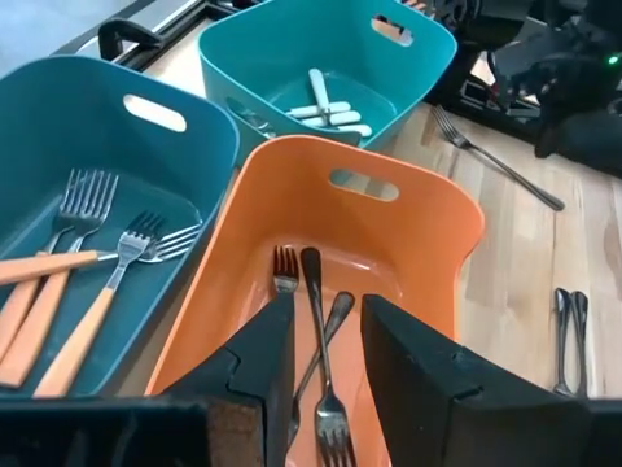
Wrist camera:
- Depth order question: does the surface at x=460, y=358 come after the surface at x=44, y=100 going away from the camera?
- No
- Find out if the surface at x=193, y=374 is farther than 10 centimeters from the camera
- No
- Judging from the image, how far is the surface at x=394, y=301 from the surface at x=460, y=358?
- ~33.3 centimeters
